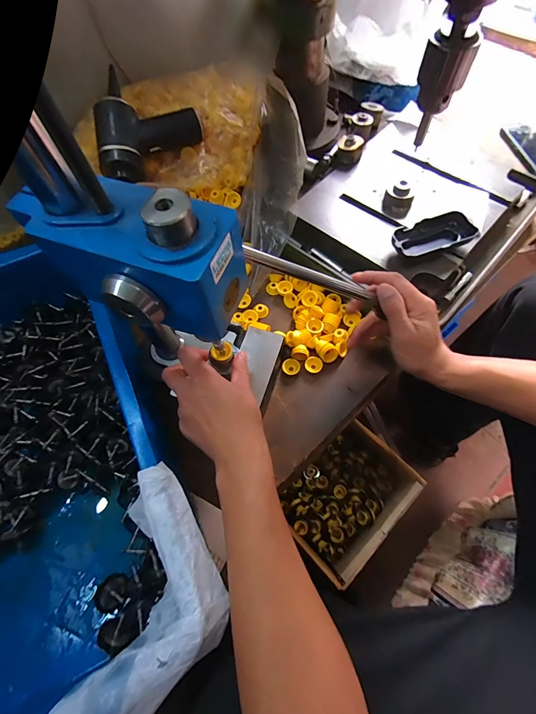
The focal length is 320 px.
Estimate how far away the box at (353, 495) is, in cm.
61.8
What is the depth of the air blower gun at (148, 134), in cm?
46.3
